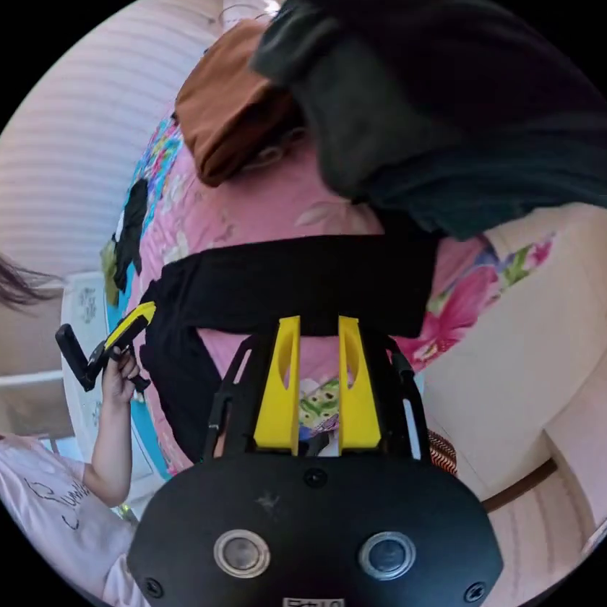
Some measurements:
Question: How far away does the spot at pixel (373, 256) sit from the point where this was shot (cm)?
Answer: 17.3cm.

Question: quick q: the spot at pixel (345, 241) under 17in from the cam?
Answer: Yes.

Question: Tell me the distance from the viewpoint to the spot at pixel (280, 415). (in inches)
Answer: 2.5in.

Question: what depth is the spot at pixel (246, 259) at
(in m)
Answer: 0.249m.

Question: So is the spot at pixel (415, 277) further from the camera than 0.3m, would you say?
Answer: No.

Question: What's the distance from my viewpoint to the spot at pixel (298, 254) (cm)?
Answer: 21.1cm.

